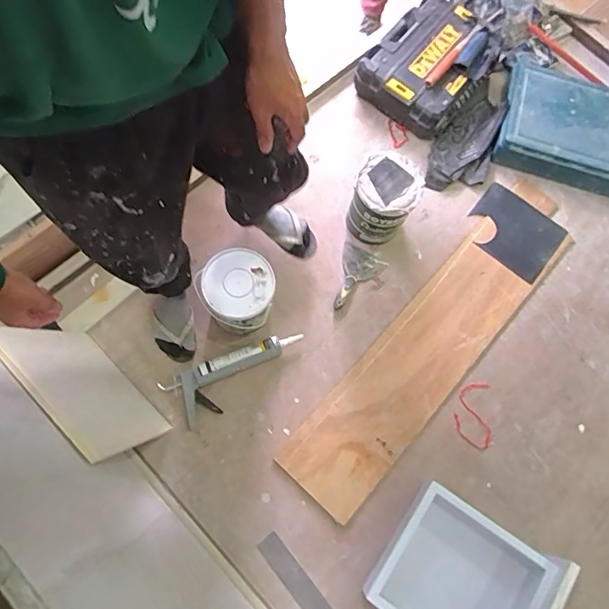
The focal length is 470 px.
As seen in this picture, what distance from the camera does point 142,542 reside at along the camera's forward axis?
0.820 metres

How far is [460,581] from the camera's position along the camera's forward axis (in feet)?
3.457

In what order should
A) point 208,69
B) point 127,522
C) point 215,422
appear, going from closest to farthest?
point 208,69
point 127,522
point 215,422

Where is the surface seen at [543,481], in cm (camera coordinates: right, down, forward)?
(61.0, 45.2, 120.9)

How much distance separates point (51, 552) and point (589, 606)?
1197 millimetres

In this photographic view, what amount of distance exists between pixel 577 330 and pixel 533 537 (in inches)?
22.30

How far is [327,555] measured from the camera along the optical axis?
3.721 feet

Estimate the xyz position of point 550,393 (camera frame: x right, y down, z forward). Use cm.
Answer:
(67.1, 24.4, 128.9)

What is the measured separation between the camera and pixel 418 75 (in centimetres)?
142.7

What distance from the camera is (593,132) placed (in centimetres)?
140.7

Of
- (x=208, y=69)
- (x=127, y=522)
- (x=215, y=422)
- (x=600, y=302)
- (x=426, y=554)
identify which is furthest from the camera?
(x=600, y=302)

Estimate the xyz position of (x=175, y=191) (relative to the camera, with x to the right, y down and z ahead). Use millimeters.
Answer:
(-192, -170, 709)

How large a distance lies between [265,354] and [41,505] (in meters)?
0.670

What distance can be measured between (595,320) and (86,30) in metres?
1.422

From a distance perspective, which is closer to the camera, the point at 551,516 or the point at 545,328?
the point at 551,516

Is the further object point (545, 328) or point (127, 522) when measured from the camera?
point (545, 328)

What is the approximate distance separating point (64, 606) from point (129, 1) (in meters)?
0.559

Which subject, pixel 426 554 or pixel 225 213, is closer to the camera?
pixel 426 554

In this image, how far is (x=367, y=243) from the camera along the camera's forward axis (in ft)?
4.548

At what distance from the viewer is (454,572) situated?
1.065 metres

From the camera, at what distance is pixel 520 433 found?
4.086 ft

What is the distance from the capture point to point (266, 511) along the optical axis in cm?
116.0

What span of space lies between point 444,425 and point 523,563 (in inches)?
13.56
